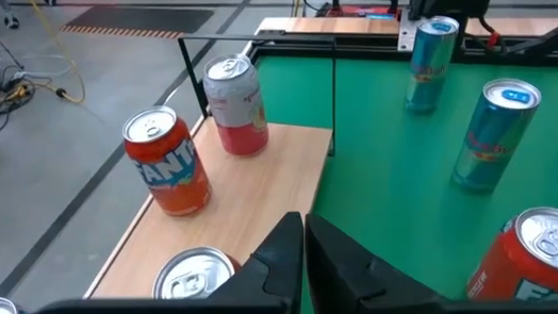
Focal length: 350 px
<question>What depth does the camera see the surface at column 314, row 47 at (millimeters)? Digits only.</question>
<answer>699</answer>
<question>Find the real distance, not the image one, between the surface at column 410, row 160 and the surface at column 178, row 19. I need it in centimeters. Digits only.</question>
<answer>291.1</answer>
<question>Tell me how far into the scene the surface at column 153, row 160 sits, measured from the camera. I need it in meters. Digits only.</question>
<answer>0.331</answer>
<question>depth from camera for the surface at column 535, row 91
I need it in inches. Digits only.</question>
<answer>14.0</answer>
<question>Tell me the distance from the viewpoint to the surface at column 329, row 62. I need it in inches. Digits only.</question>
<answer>26.7</answer>
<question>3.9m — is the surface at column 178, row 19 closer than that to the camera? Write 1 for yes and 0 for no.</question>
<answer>1</answer>
